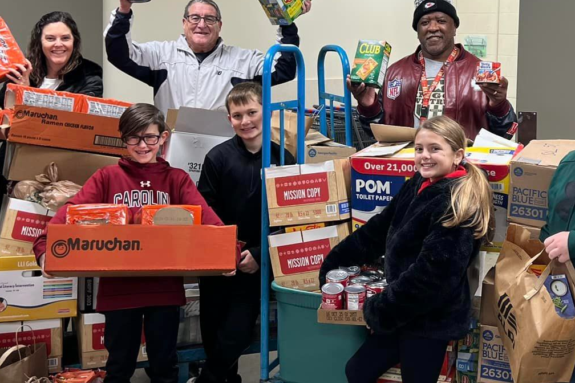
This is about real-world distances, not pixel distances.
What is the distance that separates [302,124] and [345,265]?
614 mm

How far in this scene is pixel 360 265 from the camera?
300cm

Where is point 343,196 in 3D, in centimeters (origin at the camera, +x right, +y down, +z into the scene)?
(21, 2, 309)

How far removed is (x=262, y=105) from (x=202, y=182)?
42 cm

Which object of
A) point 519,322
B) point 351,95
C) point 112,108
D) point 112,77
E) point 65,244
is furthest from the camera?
point 112,77

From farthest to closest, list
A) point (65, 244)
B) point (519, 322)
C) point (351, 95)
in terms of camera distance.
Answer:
point (351, 95)
point (65, 244)
point (519, 322)

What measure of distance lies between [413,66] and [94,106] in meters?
1.47

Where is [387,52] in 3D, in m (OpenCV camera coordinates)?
(0.44, -0.61, 3.56)

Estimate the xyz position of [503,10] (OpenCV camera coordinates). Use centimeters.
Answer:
(211, -177, 789)

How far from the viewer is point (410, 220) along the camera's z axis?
2596 mm

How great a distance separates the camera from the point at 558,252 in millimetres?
2206

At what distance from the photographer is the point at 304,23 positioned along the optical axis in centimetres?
708

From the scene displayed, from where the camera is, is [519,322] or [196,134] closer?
[519,322]

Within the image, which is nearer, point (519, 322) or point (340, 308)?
point (519, 322)

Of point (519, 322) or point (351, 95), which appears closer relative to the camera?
point (519, 322)

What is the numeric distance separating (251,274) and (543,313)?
1.38m

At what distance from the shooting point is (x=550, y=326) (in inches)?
86.4

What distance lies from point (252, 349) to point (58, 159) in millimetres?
1170

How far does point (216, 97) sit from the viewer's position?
3.91 meters

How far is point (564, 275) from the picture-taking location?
2.24 metres

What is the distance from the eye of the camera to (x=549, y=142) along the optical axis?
2899 millimetres

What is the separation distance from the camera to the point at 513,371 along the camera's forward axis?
91.9 inches

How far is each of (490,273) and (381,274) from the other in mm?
431
